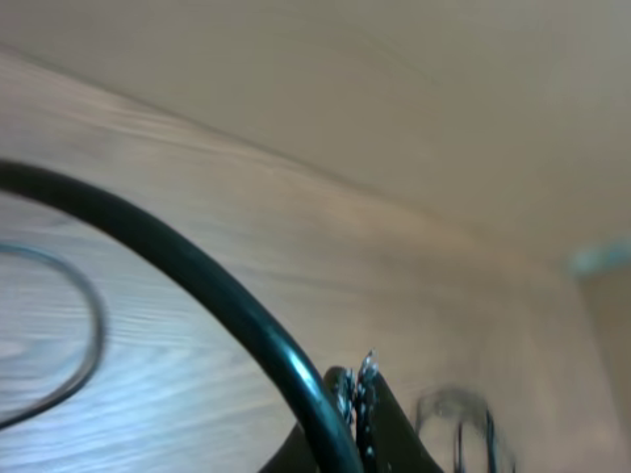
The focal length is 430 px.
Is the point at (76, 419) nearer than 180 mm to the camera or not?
Nope
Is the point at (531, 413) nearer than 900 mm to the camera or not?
Yep
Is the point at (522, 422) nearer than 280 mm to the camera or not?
Nope
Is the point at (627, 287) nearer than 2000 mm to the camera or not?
Yep
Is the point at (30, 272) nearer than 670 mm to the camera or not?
Yep
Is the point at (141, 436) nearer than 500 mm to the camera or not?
Yep
